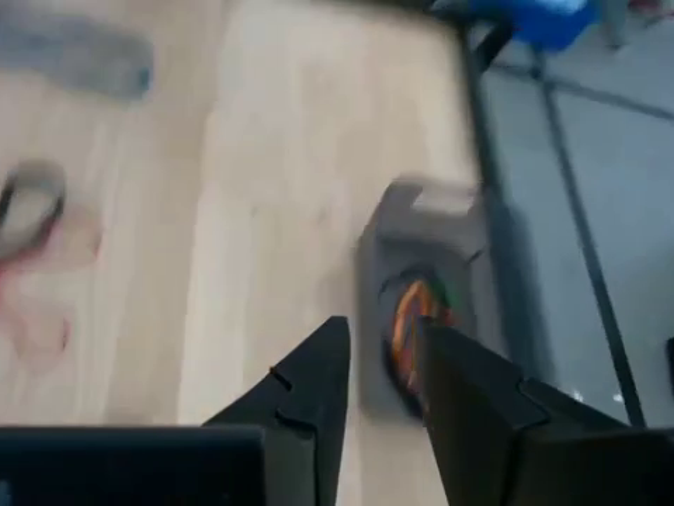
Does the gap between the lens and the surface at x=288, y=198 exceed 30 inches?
No.
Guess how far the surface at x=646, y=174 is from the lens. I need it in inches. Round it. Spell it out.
Eighty-two inches.
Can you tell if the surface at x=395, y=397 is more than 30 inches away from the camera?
No.
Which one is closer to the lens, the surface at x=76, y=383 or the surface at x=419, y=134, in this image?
The surface at x=76, y=383.
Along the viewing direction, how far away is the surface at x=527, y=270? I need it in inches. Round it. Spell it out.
Fifteen inches.
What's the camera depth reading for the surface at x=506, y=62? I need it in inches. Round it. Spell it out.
Eighty-two inches.
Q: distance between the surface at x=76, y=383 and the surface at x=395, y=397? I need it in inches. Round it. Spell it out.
Nine inches.
